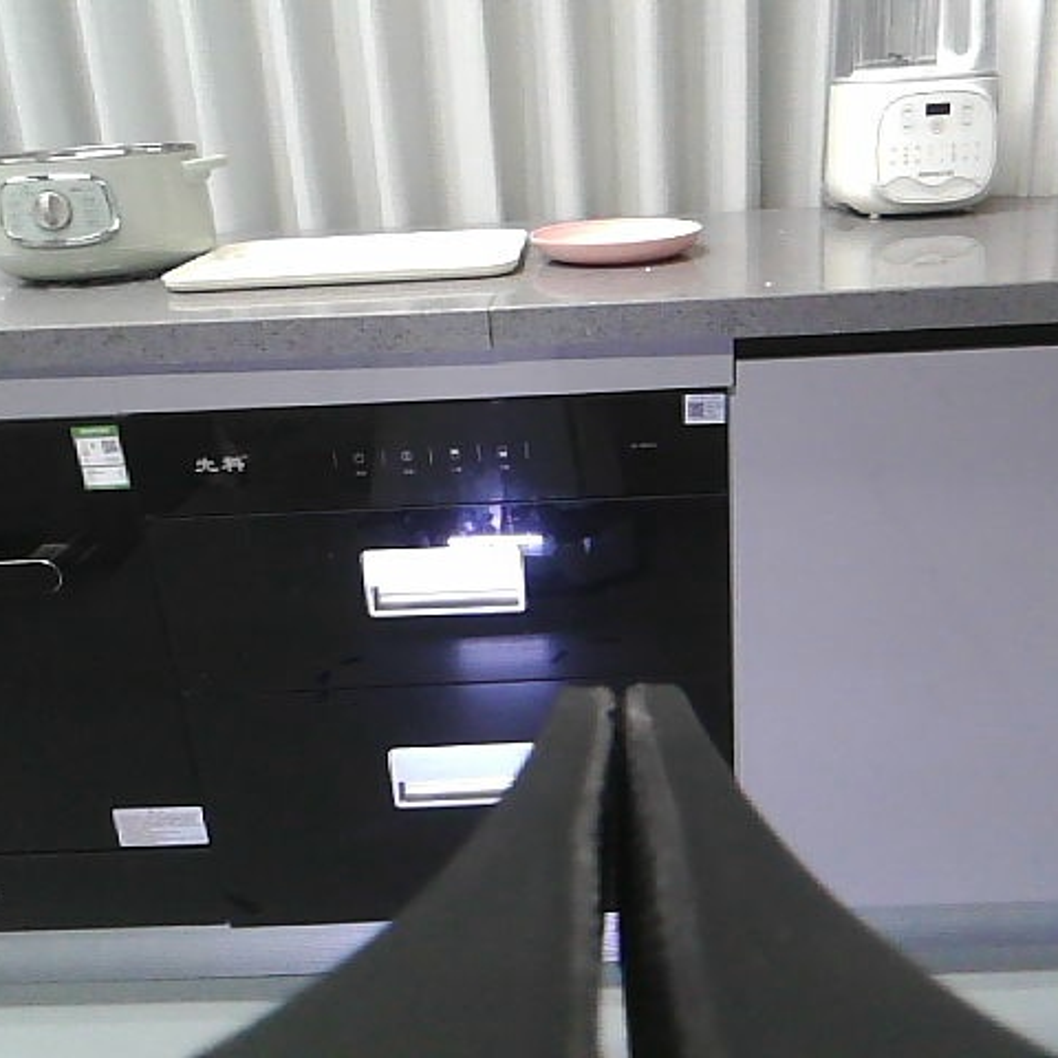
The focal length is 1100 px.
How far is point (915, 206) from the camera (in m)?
1.373
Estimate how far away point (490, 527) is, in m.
1.099
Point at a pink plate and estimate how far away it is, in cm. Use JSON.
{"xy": [613, 241], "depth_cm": 120.3}
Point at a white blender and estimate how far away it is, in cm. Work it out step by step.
Location: (913, 93)
Edges: (827, 108), (995, 108)
Apparent size = 995 - 827 = 168 px
Real size ≈ 19.9 cm
Distance = focal length · real size / apparent size = 1100 · 19.9 / 168 = 130.3 cm
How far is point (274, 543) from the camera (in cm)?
111.1
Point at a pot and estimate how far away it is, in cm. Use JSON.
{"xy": [100, 210], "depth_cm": 115.3}
